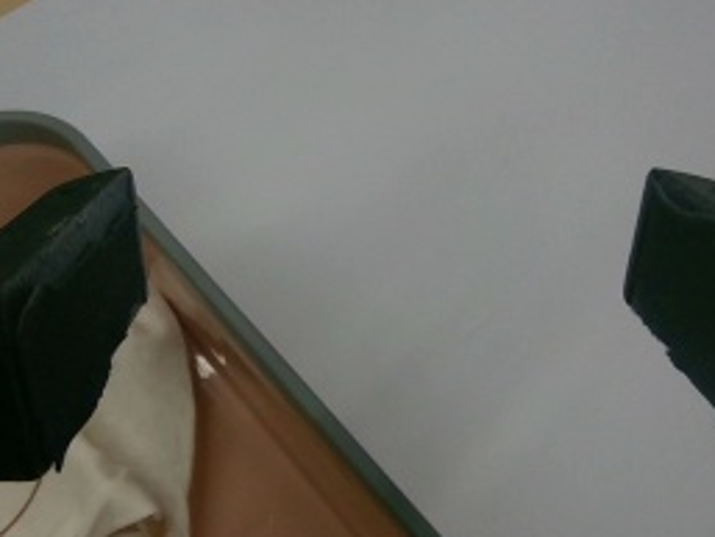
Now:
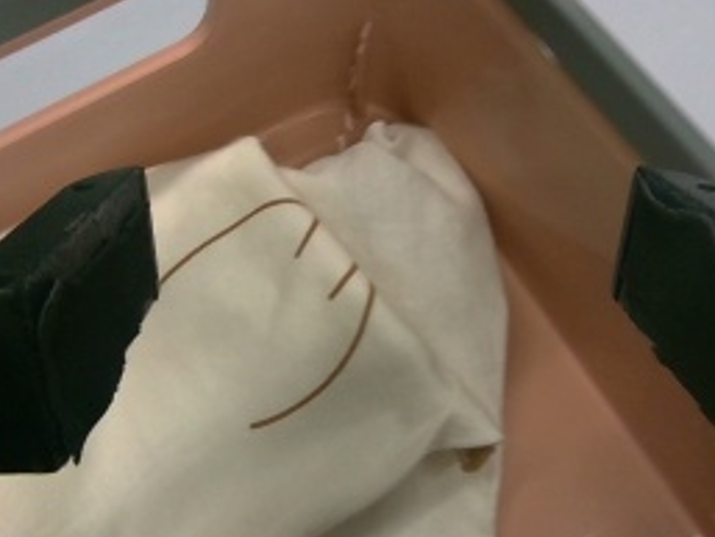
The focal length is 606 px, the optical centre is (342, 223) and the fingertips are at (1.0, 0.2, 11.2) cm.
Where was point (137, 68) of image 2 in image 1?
out of view
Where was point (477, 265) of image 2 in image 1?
[165, 381]
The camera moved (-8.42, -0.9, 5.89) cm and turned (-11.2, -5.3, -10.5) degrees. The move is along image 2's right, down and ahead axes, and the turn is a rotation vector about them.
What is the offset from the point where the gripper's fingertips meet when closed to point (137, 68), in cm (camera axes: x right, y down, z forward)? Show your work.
Same point in image 1: out of view, so can't triangulate
Depth ≈ 16.5 cm
Right of the camera = (x - centre x) × depth / focal length = (137 - 342) × 16.5 / 606 = -5.6 cm
Down from the camera = (y - centre y) × depth / focal length = (68 - 223) × 16.5 / 606 = -4.2 cm
From the fingertips = (right, down, depth) - fingertips = (-5.6, -4.2, 16.5) - (1.0, 0.2, 11.2) = (-6.6, -4.4, 5.3) cm
Between the fingers? no
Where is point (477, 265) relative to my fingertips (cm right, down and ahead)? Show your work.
Same point in image 1: (165, 381)
Lens distortion: small
Corrected for the turn = (165, 381) rotated by (11.2, 5.3, 10.5) degrees = (214, 230)
Shift in x = 214 - 477 = -263 px
Pixels from centre = 214 - 342 = -128 px
Depth = (focal length × move right - pixels from centre × move ahead) / shift = (606 × (-8.42) - (-128) × 5.89) / (-263) = (-5102.52 - (-753.92)) / (-263) = -4348.6 / (-263) = 16.5 cm
Right of the camera = (x - centre x) × depth / focal length = (477 - 342) × 16.5 / 606 = 3.7 cm
Down from the camera = (y - centre y) × depth / focal length = (265 - 223) × 16.5 / 606 = 1.1 cm
From the fingertips = (right, down, depth) - fingertips = (3.7, 1.1, 16.5) - (1.0, 0.2, 11.2) = (2.7, 0.9, 5.3) cm
Between the fingers? no
